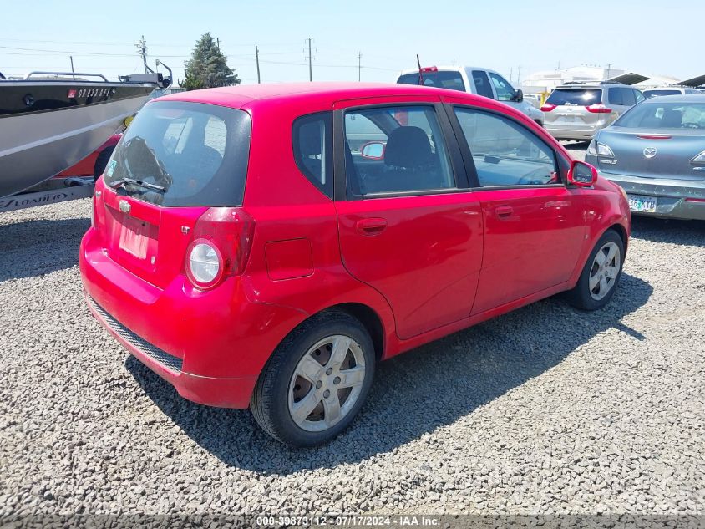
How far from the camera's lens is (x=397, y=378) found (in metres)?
3.48

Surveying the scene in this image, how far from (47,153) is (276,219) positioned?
214 inches

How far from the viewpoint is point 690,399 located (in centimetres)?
329

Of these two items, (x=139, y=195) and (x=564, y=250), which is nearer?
(x=139, y=195)

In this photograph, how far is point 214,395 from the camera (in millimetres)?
2492

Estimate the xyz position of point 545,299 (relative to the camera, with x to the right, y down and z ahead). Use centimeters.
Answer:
(167, 30, 475)

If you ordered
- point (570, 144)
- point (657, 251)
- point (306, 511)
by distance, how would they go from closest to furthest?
point (306, 511), point (657, 251), point (570, 144)

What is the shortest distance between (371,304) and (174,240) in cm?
101

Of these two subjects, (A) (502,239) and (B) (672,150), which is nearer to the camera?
(A) (502,239)

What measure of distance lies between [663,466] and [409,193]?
187cm

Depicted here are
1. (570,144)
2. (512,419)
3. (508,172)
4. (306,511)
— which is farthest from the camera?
(570,144)

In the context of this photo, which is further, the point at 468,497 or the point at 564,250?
the point at 564,250

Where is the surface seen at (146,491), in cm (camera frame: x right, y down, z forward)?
(-93, 103, 248)

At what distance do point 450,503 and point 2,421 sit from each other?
2373mm

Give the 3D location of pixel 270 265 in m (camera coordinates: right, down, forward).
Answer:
(-0.36, 0.00, 2.42)

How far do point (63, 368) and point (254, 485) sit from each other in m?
1.69

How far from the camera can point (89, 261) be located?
311cm

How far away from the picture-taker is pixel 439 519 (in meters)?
2.39

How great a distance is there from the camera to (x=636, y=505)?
8.14ft

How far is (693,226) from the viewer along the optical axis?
7.19 meters

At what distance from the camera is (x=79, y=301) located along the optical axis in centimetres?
455

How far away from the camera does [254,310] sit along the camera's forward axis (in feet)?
7.78

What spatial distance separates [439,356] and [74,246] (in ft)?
14.9
